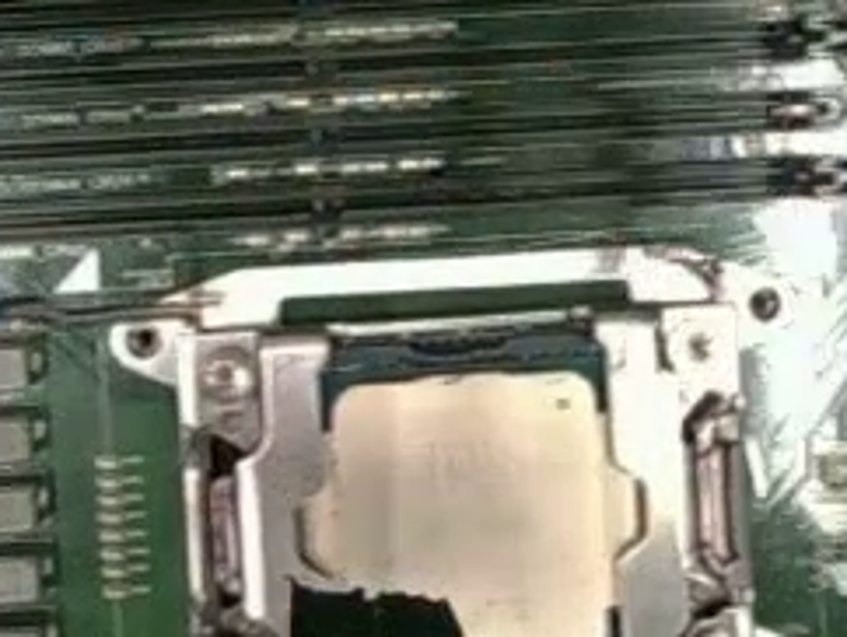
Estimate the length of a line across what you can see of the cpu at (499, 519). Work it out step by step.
Actual size: about 4.9 cm
Edges: (306, 519), (631, 519)
Size in pixels = 631 - 306 = 325 px
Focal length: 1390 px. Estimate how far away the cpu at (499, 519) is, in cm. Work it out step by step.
Depth = focal length * actual size / size in pixels = 1390 * 4.9 / 325 = 21.0 cm
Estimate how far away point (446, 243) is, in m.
0.212
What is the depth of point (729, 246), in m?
0.213
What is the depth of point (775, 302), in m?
0.213
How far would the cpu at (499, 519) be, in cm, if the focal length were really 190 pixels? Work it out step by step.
Depth = focal length * actual size / size in pixels = 190 * 4.9 / 325 = 2.9 cm
